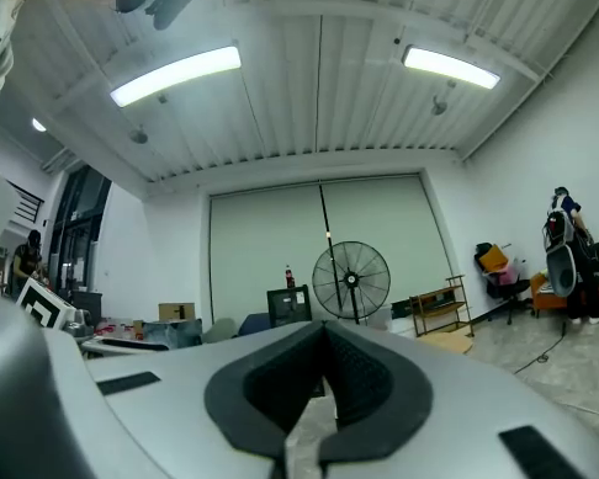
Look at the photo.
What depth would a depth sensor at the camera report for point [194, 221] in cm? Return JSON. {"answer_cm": 260}
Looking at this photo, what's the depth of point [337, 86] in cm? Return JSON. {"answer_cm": 157}
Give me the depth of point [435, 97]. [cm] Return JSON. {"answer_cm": 136}
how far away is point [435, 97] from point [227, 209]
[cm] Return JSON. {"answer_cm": 310}
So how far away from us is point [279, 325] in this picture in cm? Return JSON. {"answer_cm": 163}
